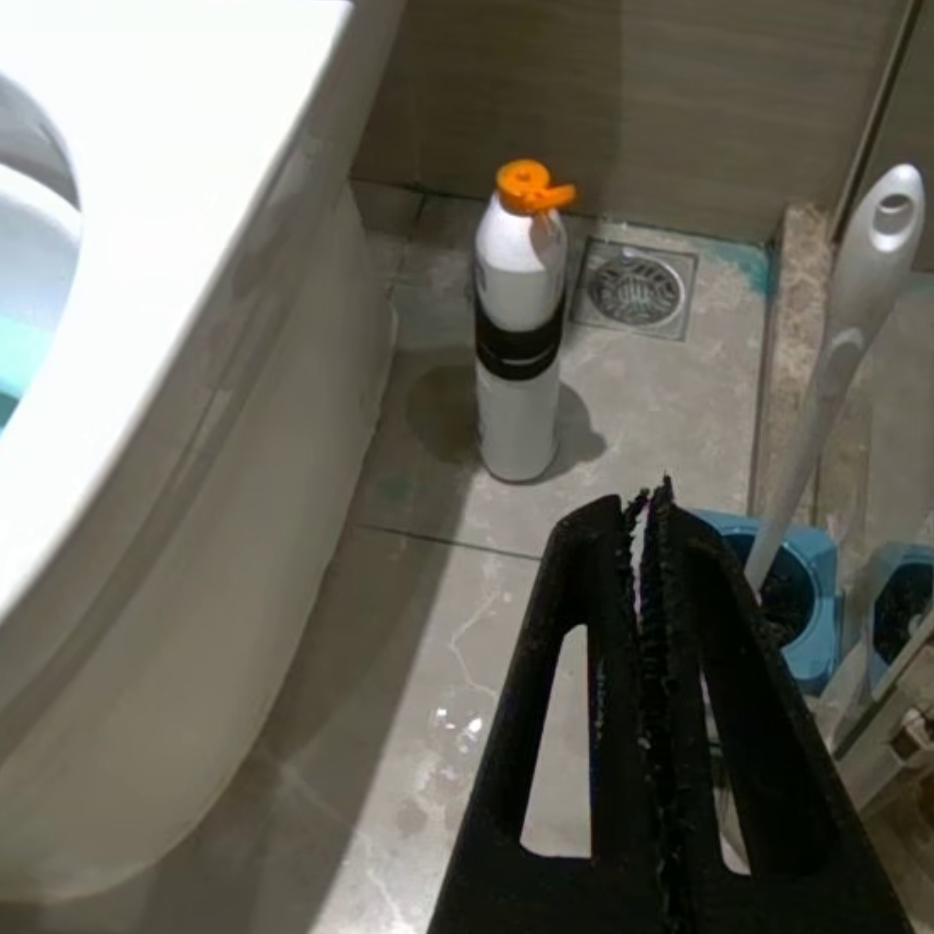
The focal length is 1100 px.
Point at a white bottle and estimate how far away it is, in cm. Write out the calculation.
Position in the image: (523, 228)
Endpoints: (476, 317), (563, 323)
Size in the image = √((563 - 476)² + (323 - 317)²) = 87 px
Actual size ≈ 5.7 cm
Depth = focal length · actual size / size in the image = 1100 · 5.7 / 87 = 72.1 cm
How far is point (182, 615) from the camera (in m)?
0.634
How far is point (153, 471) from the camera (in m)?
0.422
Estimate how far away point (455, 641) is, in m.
0.798
